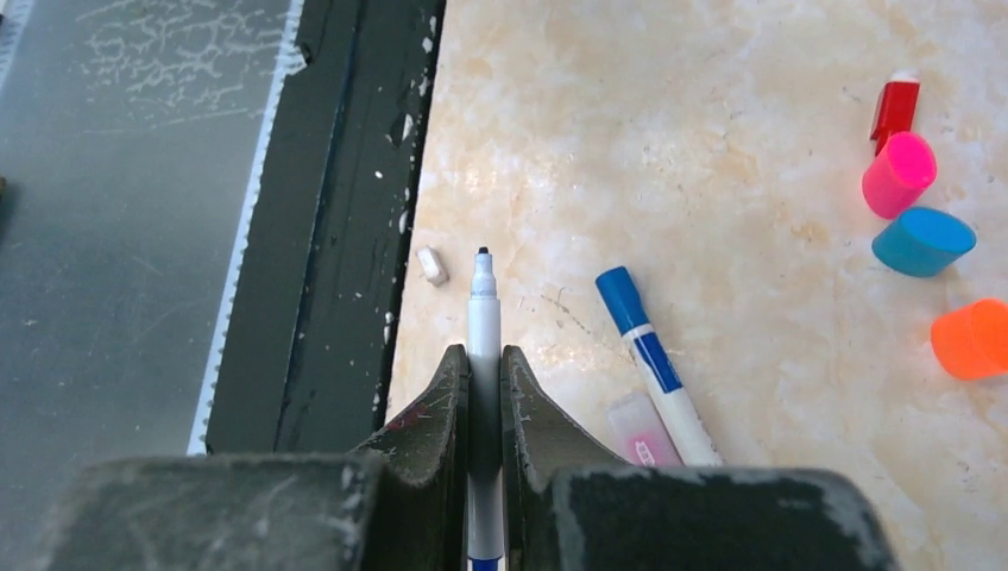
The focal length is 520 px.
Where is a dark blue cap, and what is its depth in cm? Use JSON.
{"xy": [621, 296], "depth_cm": 24.1}
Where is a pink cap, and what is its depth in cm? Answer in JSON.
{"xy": [901, 173], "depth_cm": 20.2}
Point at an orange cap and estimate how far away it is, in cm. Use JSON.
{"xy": [968, 330], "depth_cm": 18.4}
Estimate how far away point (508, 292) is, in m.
0.276
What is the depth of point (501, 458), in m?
0.073
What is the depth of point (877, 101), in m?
0.239
